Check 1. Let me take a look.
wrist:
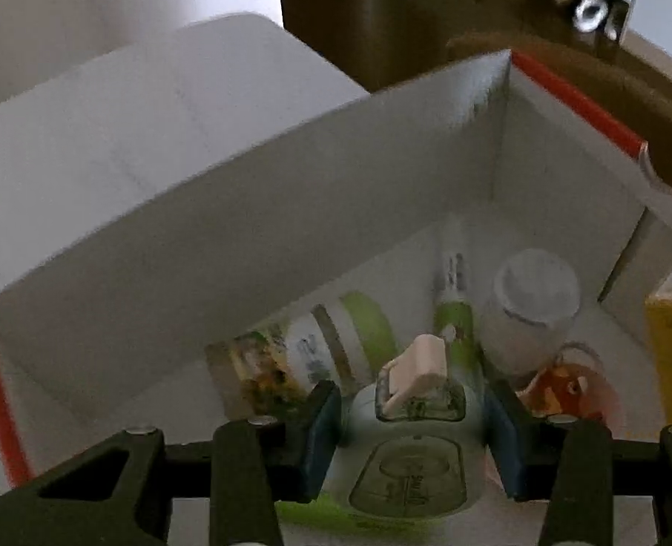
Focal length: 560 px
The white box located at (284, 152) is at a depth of 0.224 meters.
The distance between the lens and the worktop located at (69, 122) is 0.400 meters.
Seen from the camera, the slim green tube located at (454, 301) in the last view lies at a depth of 0.269 meters.
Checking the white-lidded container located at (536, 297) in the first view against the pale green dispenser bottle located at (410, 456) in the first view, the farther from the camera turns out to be the white-lidded container.
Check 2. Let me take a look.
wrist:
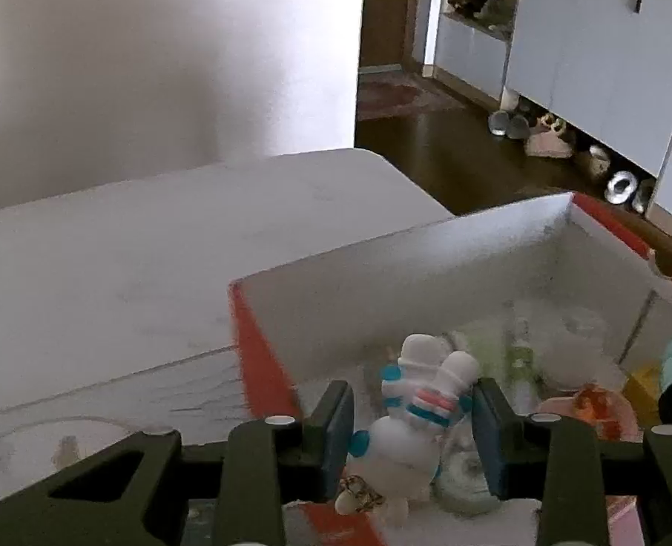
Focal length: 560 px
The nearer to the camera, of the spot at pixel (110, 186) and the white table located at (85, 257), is the white table located at (85, 257).
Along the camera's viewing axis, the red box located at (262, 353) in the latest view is 0.295 meters out.
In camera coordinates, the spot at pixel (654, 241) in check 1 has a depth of 0.222 meters.
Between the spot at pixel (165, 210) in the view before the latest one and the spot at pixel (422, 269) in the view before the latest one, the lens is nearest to the spot at pixel (165, 210) in the view before the latest one.
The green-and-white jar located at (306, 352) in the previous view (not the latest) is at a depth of 0.230 meters.
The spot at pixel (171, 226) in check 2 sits 0.544 meters from the camera.
